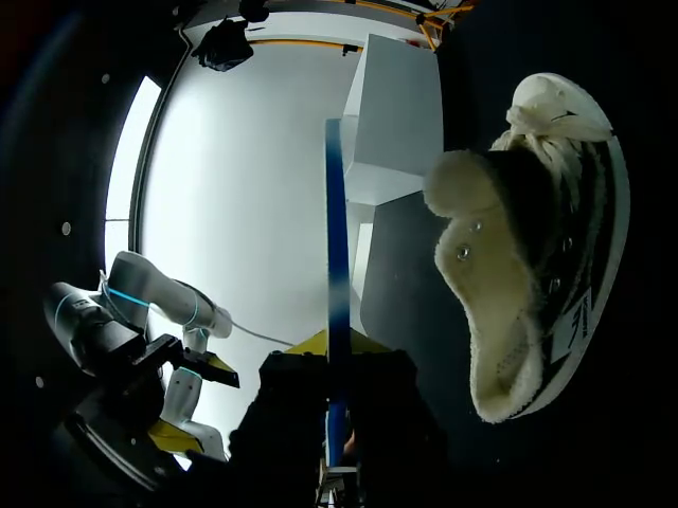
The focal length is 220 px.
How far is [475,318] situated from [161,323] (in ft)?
6.73

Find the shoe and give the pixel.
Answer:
(530, 266)

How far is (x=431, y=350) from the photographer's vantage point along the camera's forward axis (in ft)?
0.90

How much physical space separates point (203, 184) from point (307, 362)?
174.7 cm

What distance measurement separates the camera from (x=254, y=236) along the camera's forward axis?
148.0 centimetres

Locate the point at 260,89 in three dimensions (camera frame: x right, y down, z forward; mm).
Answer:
(-622, -1261, 1304)

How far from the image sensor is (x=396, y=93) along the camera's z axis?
27.8 centimetres

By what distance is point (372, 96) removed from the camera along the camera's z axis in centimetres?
27.3

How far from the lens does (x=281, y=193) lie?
4.785ft

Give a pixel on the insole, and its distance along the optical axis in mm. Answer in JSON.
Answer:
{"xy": [336, 266], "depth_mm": 91}

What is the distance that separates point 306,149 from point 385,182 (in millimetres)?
1258

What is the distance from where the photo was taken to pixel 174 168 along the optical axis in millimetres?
1345

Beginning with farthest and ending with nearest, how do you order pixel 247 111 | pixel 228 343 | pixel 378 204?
1. pixel 228 343
2. pixel 247 111
3. pixel 378 204

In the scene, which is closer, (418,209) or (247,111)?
(418,209)

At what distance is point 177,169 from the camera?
134.9 centimetres

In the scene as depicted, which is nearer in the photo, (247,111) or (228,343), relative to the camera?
(247,111)

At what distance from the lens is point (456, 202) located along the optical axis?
98mm

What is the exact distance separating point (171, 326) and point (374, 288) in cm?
171.5

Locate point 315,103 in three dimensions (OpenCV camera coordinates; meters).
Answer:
(-0.185, -1.090, 1.361)
